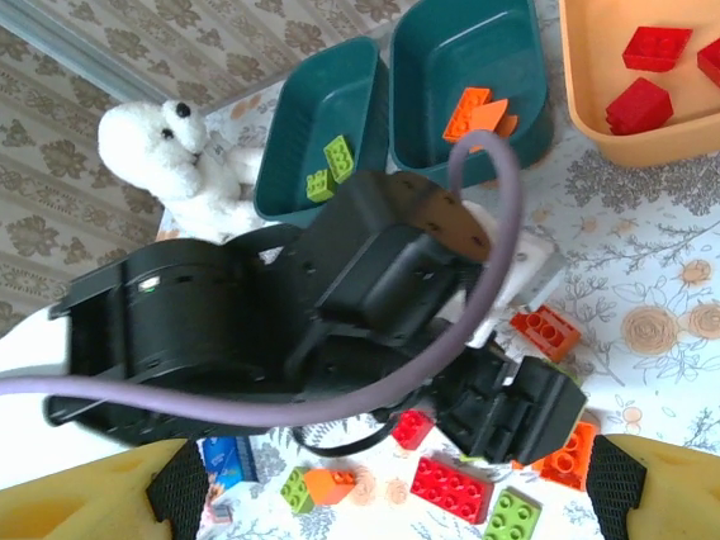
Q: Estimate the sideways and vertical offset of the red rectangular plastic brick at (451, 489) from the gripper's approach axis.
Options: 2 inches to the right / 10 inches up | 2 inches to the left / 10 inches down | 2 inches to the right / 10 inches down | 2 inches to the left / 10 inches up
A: 2 inches to the right / 10 inches down
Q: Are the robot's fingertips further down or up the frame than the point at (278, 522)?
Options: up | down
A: up
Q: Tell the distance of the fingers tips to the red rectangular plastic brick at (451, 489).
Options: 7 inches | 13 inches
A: 13 inches
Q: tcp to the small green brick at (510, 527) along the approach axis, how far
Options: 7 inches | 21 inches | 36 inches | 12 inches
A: 7 inches
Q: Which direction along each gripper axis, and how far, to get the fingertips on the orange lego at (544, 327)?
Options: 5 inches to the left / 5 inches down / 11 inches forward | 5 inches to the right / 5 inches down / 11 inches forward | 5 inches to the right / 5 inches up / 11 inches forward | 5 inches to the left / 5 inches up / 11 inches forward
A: 5 inches to the right / 5 inches down / 11 inches forward
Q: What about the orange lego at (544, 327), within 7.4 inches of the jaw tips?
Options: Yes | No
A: No
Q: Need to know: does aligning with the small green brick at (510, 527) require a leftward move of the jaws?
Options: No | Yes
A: No
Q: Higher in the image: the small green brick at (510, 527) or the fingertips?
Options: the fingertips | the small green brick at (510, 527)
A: the fingertips
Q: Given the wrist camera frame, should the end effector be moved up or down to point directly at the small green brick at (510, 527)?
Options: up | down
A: down
